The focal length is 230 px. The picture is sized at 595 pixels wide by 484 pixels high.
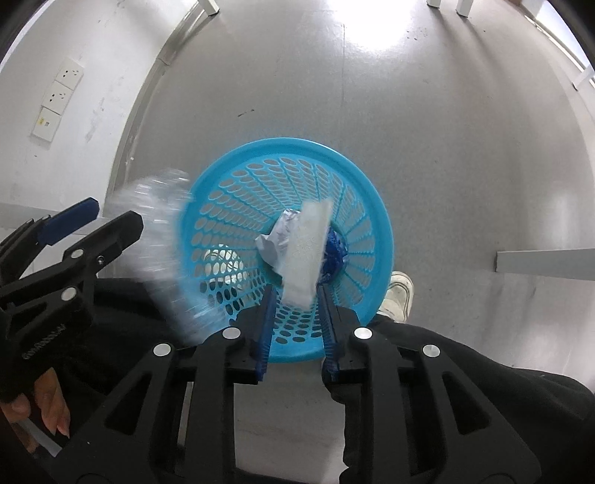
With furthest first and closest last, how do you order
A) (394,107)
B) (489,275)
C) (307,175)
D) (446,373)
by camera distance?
(394,107) → (489,275) → (307,175) → (446,373)

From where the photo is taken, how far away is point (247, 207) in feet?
1.293

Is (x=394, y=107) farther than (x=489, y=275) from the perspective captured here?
Yes

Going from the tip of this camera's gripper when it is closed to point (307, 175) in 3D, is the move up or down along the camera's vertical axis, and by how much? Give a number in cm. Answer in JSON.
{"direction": "up", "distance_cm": 12.3}

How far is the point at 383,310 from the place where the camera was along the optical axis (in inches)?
15.55

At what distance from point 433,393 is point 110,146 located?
903 mm

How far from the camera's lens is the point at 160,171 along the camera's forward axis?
60.0cm

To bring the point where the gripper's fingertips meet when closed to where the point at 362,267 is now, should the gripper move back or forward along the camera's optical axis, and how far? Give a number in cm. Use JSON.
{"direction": "forward", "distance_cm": 18.3}

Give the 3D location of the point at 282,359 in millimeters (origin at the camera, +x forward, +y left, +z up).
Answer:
(238, 16, -143)

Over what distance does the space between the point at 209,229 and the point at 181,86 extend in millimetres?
672

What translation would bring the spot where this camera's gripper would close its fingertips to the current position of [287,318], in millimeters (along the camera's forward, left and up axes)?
(212, 14, -92)

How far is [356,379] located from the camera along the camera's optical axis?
63mm

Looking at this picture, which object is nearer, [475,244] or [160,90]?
[475,244]

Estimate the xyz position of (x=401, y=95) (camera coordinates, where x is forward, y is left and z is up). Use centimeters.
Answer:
(47.8, -28.0, 37.5)

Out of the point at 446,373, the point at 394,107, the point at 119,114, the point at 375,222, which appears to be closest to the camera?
the point at 446,373

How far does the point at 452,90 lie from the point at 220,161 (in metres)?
0.666

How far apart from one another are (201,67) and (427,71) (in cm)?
76.5

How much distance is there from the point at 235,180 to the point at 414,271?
1.324 ft

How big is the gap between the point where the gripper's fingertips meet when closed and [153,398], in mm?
97

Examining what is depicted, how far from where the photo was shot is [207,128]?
1.898ft

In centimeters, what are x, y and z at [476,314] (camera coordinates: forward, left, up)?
(40.4, -44.3, -19.1)

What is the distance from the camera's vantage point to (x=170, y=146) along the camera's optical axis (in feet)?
1.977

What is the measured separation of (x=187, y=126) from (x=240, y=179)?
46.0 cm

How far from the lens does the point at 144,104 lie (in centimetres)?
62.5

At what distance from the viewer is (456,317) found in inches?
16.43

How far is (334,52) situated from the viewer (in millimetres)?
522

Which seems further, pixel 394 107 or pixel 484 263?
pixel 394 107
